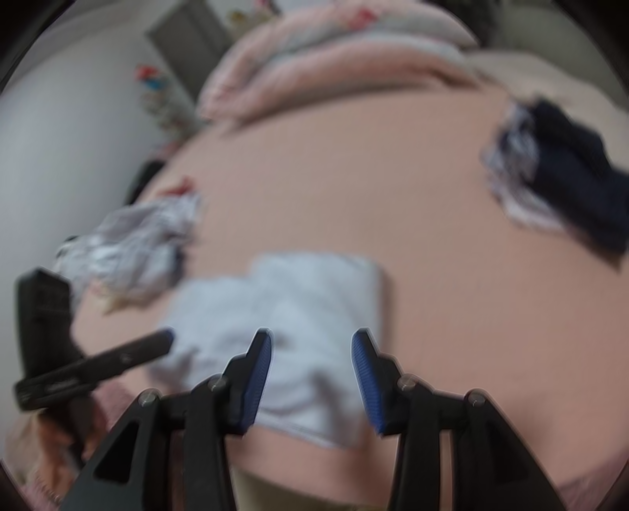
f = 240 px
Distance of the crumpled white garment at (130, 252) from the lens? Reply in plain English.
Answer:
Depth: 32.8 cm.
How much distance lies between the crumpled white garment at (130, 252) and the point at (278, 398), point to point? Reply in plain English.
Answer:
It's about 35.2 cm.
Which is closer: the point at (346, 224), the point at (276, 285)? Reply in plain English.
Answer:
The point at (276, 285), it seems.
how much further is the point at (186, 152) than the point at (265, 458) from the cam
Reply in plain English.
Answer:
By about 88.5 cm.
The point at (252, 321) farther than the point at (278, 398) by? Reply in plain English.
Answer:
The point at (252, 321) is farther by 4.8 cm.
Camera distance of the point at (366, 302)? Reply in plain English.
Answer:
Roughly 19.5 cm from the viewpoint.
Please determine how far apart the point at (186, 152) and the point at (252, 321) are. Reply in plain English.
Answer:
Around 124.0 cm, point to point.
